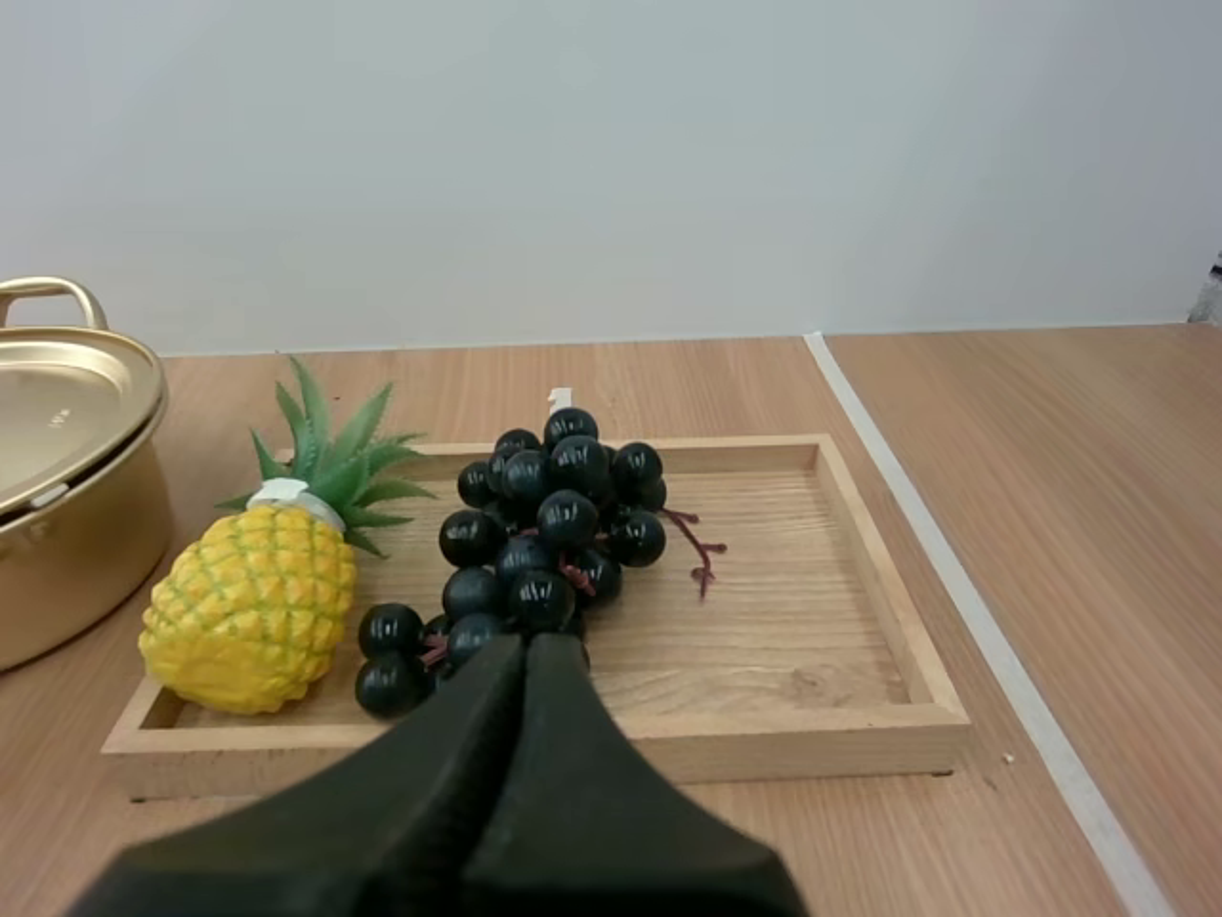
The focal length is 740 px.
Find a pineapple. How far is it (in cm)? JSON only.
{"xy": [243, 619], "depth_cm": 21.7}
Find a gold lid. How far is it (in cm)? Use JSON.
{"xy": [79, 386], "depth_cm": 30.7}
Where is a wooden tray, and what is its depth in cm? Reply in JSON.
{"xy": [804, 673], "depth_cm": 25.7}
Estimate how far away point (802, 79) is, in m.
0.397
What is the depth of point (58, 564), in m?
0.258
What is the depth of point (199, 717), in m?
0.241
